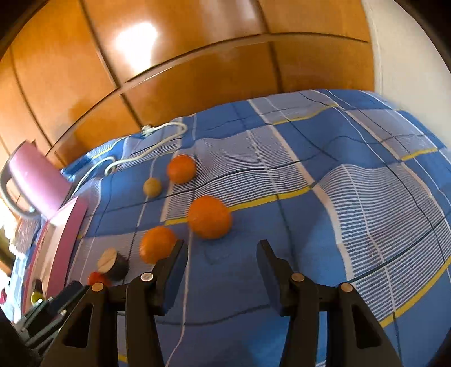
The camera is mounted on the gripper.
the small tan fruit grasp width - 2.9cm
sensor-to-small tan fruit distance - 22.5cm
